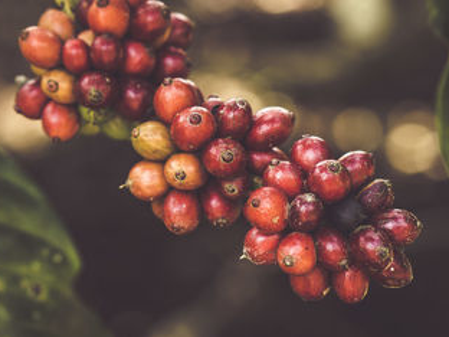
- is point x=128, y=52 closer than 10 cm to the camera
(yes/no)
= no
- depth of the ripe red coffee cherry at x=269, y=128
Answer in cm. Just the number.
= 18.8
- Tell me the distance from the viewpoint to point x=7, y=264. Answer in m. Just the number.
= 0.251
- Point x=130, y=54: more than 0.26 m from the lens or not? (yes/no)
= no
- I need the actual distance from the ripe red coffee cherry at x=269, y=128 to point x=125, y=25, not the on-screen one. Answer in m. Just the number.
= 0.053
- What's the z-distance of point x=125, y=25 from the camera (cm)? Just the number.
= 20.3
